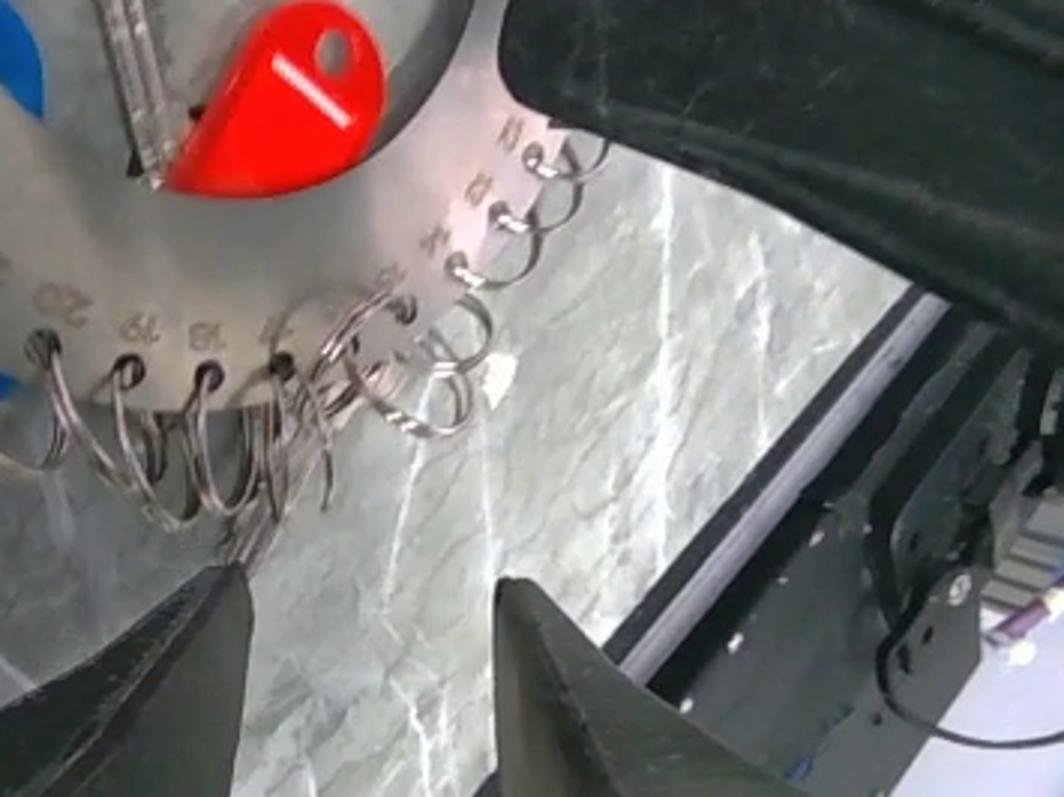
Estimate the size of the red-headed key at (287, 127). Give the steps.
Real size: about 2.9 cm
Opposite edges: (247, 195), (355, 16)
Apparent size = sqrt((355 - 247)^2 + (195 - 16)^2) = 209 px
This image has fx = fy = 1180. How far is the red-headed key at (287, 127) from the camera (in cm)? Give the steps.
Depth = focal length * real size / apparent size = 1180 * 2.9 / 209 = 16.4 cm
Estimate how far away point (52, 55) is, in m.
0.138
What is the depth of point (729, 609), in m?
0.284
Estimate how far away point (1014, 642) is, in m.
0.409
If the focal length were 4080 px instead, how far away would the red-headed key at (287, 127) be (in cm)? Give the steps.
Depth = focal length * real size / apparent size = 4080 * 2.9 / 209 = 56.6 cm
